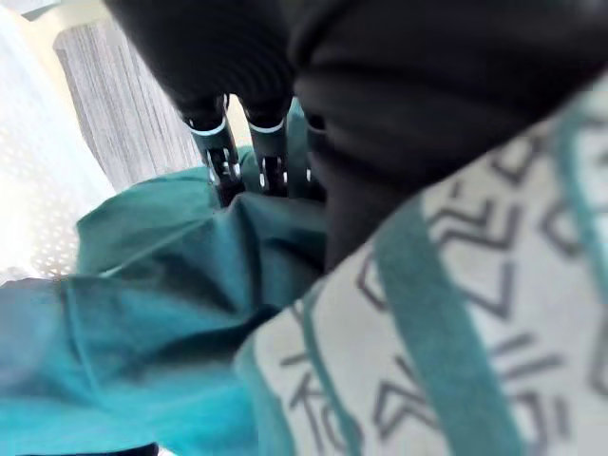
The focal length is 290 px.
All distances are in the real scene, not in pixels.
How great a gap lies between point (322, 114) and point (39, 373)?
12.8cm

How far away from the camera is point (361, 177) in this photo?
67 millimetres

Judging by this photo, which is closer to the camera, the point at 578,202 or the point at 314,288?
the point at 578,202

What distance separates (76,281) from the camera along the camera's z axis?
4.07 inches

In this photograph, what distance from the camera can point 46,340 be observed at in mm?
101

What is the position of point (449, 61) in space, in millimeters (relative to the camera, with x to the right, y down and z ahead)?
(21, -27, 43)

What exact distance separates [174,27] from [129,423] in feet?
0.408

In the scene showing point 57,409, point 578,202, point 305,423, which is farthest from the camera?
point 57,409

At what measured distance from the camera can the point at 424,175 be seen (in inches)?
2.27

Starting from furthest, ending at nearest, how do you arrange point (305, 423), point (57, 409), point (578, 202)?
1. point (57, 409)
2. point (305, 423)
3. point (578, 202)

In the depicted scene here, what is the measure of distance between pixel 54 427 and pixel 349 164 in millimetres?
134

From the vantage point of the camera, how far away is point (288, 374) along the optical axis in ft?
0.218

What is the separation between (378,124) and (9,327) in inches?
5.53

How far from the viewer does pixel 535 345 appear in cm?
4.3

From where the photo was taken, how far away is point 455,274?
0.049m

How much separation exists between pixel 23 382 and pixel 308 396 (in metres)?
0.105

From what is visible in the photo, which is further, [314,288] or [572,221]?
[314,288]

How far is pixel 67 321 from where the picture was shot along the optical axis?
100 millimetres

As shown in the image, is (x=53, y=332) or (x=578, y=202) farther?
(x=53, y=332)

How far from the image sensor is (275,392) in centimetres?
6.9

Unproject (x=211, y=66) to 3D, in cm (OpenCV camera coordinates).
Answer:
(-2.6, -4.4, 7.5)

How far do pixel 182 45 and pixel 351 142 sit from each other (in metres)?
0.046

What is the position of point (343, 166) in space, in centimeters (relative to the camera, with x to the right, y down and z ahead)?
(0.8, -1.7, 6.9)
